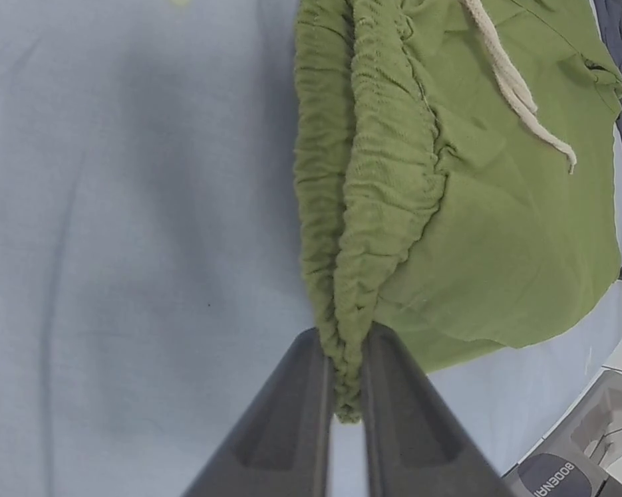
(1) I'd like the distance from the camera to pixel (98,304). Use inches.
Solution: Maybe 3 in.
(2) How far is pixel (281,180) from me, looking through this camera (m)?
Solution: The depth is 0.11 m.
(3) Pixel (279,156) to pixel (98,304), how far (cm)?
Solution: I'd say 7 cm.
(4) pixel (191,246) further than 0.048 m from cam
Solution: yes
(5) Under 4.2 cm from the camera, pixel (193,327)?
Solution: no
